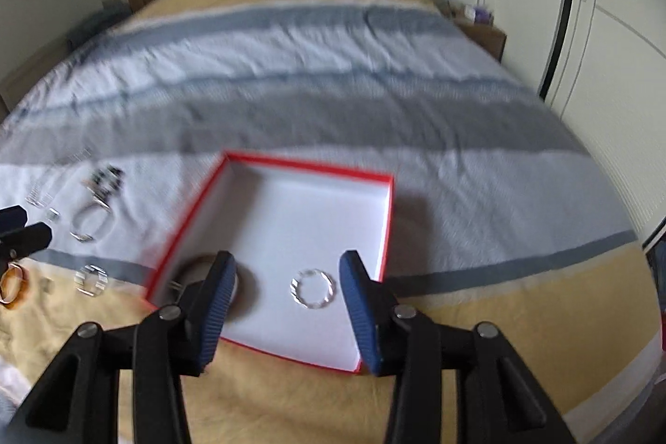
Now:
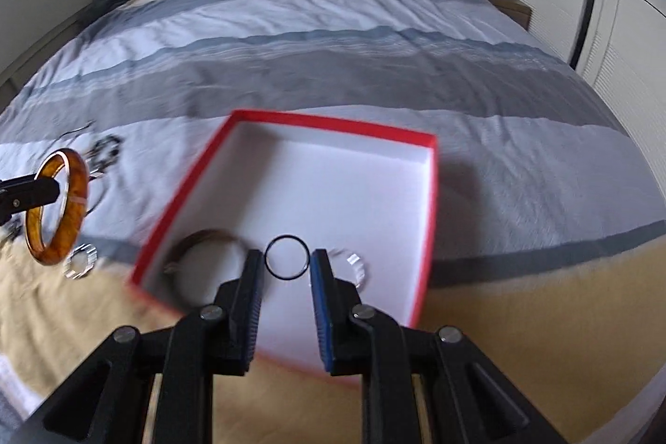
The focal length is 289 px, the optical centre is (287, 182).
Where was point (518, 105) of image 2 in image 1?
[476, 139]
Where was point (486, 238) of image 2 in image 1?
[436, 259]
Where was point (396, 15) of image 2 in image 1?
[371, 54]
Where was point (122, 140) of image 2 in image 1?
[122, 172]
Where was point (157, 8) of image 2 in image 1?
[146, 37]
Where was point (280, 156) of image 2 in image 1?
[264, 193]
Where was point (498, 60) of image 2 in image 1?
[463, 96]
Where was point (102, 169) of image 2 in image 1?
[105, 199]
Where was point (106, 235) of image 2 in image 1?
[116, 258]
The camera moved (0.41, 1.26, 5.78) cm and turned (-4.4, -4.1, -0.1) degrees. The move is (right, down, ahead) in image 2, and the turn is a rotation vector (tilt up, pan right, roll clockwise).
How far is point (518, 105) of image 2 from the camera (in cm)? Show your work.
Same point in image 1: (476, 139)
Lens distortion: too large to triangulate
Depth ~ 29.1 cm
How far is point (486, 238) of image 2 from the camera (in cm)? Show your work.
Same point in image 1: (436, 259)
Lens distortion: too large to triangulate
Depth ~ 19.8 cm
